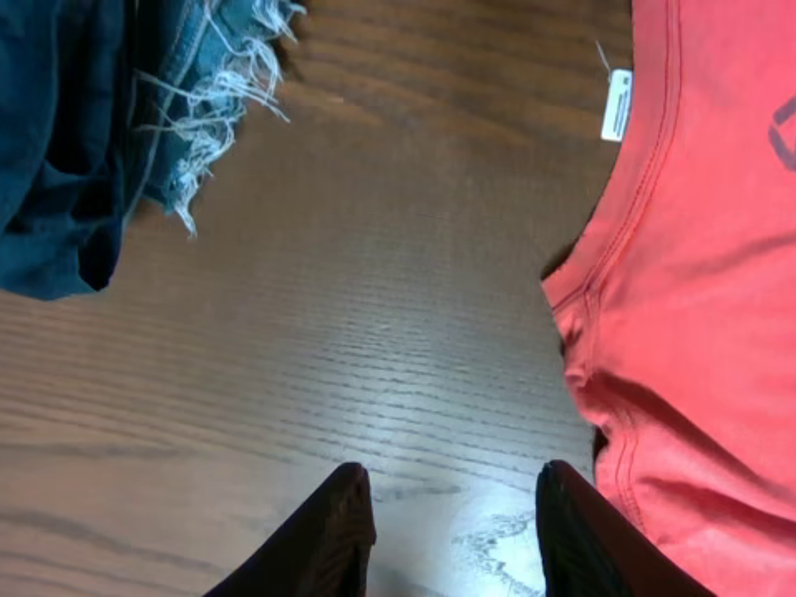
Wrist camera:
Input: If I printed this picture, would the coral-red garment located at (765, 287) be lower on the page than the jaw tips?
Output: No.
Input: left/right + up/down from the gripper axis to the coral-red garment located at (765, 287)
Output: Right: 16 centimetres, down: 4 centimetres.
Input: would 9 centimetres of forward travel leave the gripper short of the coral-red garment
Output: Yes.
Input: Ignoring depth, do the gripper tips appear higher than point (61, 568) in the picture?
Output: Yes.
